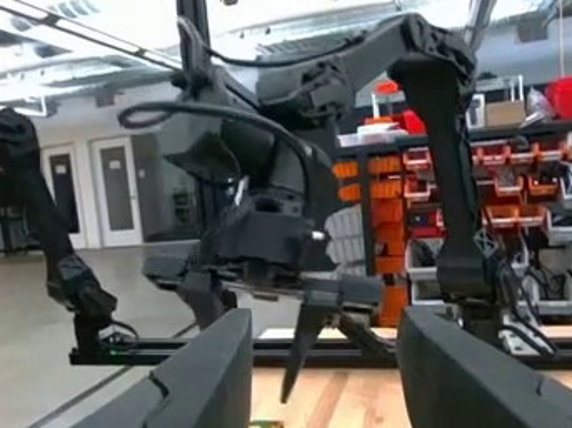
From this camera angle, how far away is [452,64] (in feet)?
2.041

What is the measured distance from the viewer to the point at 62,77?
200.71 inches

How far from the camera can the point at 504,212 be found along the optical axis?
2217 millimetres

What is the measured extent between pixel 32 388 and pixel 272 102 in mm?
3035

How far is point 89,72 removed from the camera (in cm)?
512.6

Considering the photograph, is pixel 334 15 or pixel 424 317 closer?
pixel 424 317

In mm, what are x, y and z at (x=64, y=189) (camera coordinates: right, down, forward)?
(-2172, -242, 5251)

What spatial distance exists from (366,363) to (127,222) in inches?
186.49

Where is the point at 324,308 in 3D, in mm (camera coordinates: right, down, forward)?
(27, 69, 390)

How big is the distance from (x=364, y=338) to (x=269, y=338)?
173mm

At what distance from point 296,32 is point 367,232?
2.544 m

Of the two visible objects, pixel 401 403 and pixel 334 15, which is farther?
pixel 334 15

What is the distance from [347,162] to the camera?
2818mm

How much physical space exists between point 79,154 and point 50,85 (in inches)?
27.23

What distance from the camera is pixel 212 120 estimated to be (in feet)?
1.234

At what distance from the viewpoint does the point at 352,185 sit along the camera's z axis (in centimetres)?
282.4

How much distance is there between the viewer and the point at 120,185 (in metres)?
5.188

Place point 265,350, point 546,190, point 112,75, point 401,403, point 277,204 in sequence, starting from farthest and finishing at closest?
point 112,75
point 546,190
point 265,350
point 401,403
point 277,204

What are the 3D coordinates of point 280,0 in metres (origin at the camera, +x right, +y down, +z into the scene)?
(-0.046, -1.772, 4.584)

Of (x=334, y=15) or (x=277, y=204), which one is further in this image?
(x=334, y=15)

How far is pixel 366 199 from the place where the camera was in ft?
9.090

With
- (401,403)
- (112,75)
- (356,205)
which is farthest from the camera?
(112,75)

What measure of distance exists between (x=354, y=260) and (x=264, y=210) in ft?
8.147
